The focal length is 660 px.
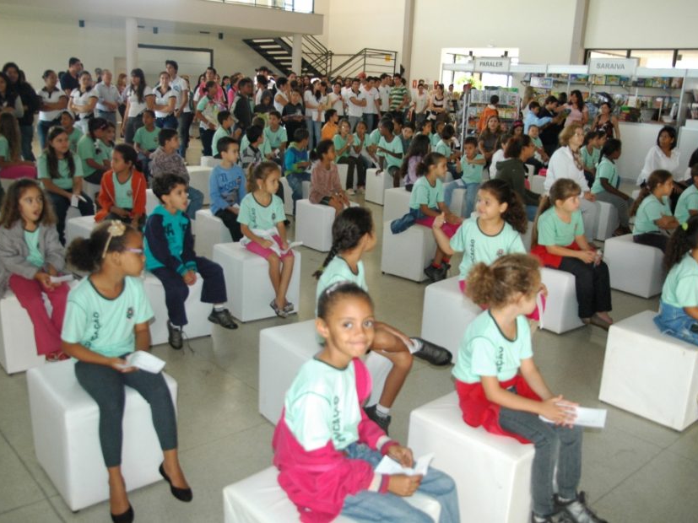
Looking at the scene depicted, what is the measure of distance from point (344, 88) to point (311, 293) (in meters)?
9.76

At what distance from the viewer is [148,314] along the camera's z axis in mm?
3011

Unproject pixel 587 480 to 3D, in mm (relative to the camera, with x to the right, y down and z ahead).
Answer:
(1154, 1058, 3181)

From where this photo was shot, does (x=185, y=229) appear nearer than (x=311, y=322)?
No

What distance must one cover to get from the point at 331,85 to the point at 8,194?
674 inches

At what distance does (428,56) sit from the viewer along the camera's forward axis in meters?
20.7

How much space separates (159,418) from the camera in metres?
2.77

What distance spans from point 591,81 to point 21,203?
37.6 feet

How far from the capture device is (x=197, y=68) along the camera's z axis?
67.6 feet

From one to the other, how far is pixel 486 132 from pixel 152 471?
7.38 m

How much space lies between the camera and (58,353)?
3.87 meters

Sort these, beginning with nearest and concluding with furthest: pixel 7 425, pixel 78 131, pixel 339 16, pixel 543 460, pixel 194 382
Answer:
pixel 543 460
pixel 7 425
pixel 194 382
pixel 78 131
pixel 339 16

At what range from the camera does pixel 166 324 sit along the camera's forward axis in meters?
4.48

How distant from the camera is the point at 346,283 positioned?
2.22 meters

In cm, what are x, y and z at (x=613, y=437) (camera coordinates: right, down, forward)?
(144, 96, 360)

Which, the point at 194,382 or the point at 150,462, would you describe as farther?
the point at 194,382

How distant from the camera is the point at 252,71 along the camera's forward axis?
864 inches

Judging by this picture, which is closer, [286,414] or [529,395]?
[286,414]

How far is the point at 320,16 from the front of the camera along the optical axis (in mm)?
18431

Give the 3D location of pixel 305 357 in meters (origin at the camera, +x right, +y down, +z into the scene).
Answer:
(-0.22, 0.47, 3.24)

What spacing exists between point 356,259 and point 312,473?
1522 mm

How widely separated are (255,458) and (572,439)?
1.48 metres

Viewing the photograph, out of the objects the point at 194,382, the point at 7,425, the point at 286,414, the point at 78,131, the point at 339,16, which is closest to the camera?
the point at 286,414
